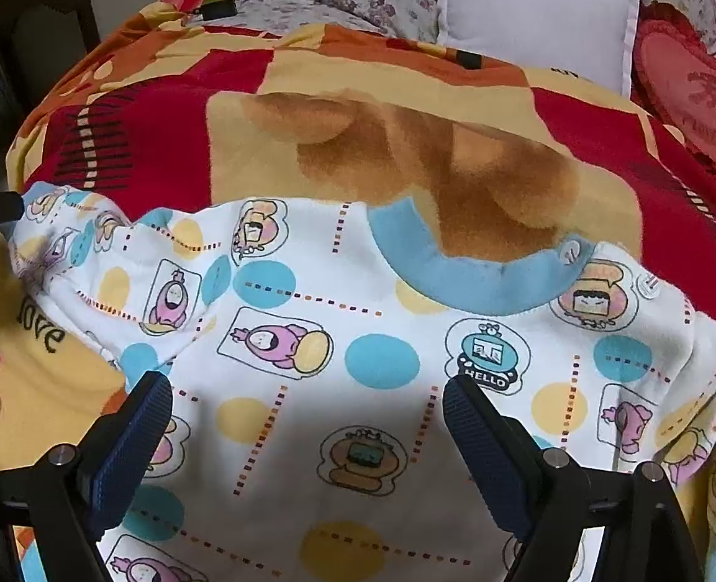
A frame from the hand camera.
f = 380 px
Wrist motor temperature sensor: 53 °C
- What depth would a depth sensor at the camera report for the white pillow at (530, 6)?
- 448 mm
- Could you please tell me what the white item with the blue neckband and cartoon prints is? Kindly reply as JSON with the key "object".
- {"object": "shirt"}
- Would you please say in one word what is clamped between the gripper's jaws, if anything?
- Nothing
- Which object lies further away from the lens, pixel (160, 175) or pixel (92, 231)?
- Pixel (160, 175)
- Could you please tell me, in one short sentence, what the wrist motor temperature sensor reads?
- The wrist motor temperature sensor reads 53 °C.
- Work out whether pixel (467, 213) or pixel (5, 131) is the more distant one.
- Pixel (5, 131)
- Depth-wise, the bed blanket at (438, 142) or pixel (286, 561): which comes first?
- Pixel (286, 561)
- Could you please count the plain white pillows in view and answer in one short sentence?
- There is one plain white pillow in view.
